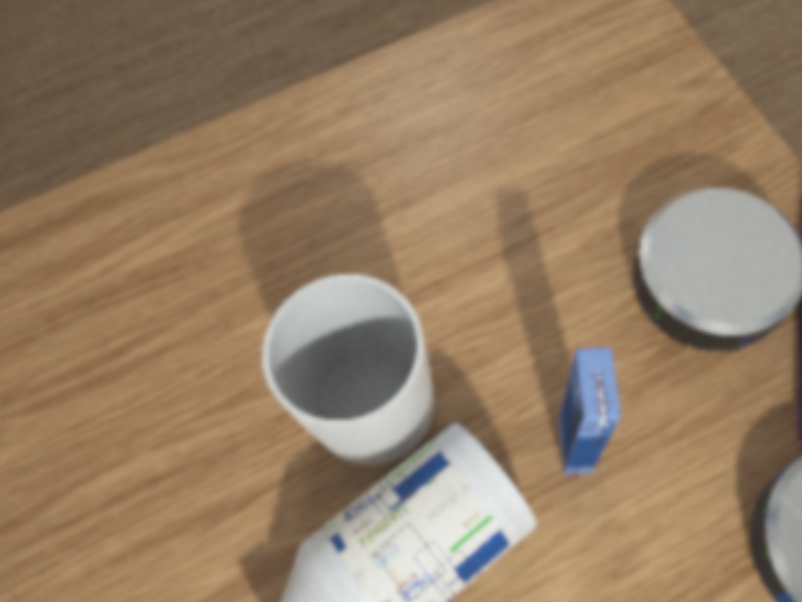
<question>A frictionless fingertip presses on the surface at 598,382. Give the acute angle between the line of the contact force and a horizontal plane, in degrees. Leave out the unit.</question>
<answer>90</answer>
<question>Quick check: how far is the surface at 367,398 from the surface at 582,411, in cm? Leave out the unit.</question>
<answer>14.9</answer>
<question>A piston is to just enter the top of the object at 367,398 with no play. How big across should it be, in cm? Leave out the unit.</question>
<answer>6.4</answer>
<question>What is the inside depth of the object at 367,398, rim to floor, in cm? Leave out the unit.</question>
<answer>8.8</answer>
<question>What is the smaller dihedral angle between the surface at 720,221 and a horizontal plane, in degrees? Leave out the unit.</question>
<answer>0</answer>
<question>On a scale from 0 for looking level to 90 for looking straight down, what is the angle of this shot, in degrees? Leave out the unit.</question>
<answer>66</answer>
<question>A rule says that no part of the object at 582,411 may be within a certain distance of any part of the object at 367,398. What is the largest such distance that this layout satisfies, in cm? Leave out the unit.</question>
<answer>6.3</answer>
